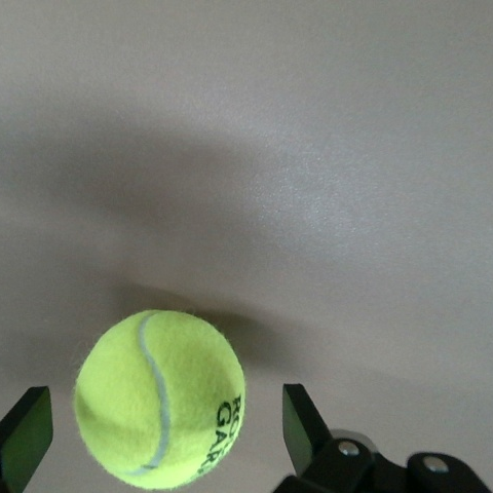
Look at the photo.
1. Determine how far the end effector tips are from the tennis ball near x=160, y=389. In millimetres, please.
33 mm.
